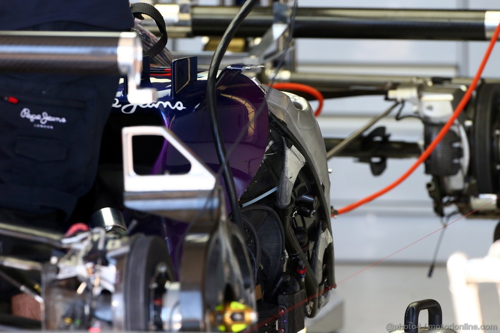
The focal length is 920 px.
**Question:** Any idea how far the brake disc at pixel 146,283 is from point 152,183?
(A) 1.6 ft
(B) 2.6 ft
(C) 1.0 ft
(D) 0.6 ft
**Answer:** (D) 0.6 ft

**Question:** Depth ordering question: point 243,109 in front of the brake disc at pixel 146,283 relative to the camera?
(A) No
(B) Yes
**Answer:** (A) No

**Question:** Please report the distance between the lens and point 226,272.
(A) 3.7 ft
(B) 5.3 ft
(C) 7.5 ft
**Answer:** (B) 5.3 ft

